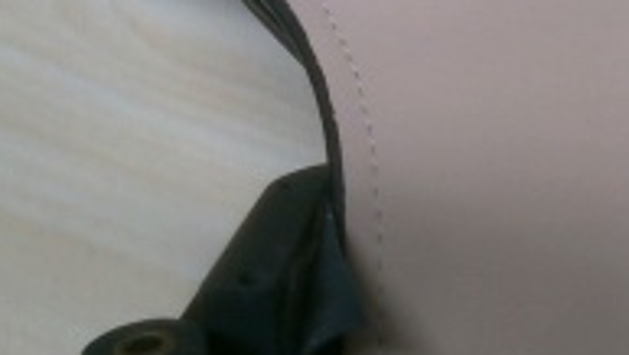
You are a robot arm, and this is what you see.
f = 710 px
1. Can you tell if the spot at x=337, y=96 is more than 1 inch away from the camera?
yes
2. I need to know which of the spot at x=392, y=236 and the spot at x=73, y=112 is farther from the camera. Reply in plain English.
As for the spot at x=392, y=236 and the spot at x=73, y=112, the farther away is the spot at x=73, y=112.
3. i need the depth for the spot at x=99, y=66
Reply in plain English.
Looking through the camera, the spot at x=99, y=66 is about 7.5 inches away.
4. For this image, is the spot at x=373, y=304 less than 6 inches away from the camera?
yes
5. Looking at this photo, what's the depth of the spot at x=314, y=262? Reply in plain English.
The z-distance from the camera to the spot at x=314, y=262 is 3.2 inches.
